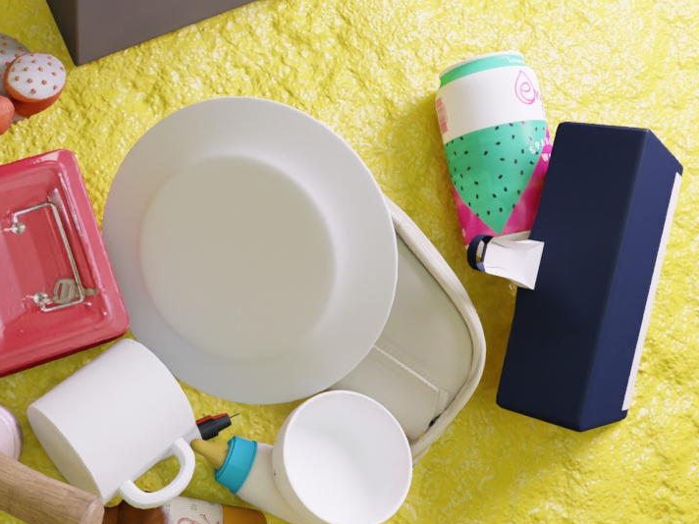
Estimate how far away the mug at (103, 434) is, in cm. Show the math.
Opposite edges: (79, 369), (171, 499)
Physical size ~ 11.9 cm
Apparent size = sqrt((171 - 79)**2 + (499 - 369)**2) = 159 px
Focal length ~ 900 px
Distance from the camera = focal length * physical size / apparent size = 900 * 11.9 / 159 = 67.4 cm
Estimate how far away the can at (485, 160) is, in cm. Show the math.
Opposite edges: (478, 55), (516, 233)
Physical size ~ 15.8 cm
Apparent size = sqrt((516 - 478)**2 + (233 - 55)**2) = 182 px
Distance from the camera = focal length * physical size / apparent size = 900 * 15.8 / 182 = 78.1 cm
